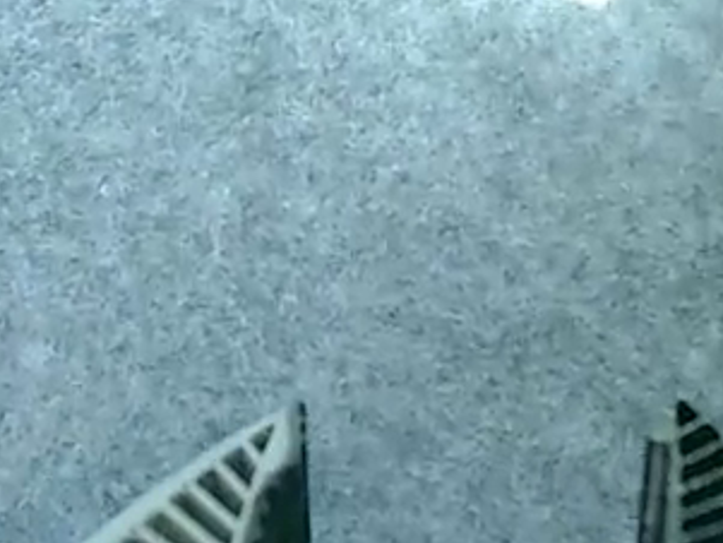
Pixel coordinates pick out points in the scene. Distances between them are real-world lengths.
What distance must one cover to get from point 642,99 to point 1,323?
17.6cm

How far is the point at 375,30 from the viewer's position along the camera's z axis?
28.8cm

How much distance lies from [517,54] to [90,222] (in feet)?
0.399

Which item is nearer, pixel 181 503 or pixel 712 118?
pixel 181 503

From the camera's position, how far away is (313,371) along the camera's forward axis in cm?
26.7

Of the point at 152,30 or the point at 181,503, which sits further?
the point at 152,30

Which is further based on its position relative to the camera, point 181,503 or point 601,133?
point 601,133

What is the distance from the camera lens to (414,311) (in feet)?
0.866

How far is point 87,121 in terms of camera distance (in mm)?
303

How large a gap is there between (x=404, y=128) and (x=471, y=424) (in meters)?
0.078

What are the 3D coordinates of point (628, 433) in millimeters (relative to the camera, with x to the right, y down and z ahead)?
(61, 37, 243)

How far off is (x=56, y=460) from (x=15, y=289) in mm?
48

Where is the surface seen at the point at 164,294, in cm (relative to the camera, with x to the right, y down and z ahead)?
(-5.1, 0.6, 28.3)

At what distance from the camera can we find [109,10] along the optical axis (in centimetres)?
31.1

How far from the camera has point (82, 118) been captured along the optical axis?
303 mm

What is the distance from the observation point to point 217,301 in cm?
27.8

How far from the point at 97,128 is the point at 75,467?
0.300ft

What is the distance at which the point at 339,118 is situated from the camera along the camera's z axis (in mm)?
283

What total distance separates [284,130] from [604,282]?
0.306 feet

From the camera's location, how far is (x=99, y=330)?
0.934 feet

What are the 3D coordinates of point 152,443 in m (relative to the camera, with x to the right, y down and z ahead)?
(-0.052, 0.043, 0.273)
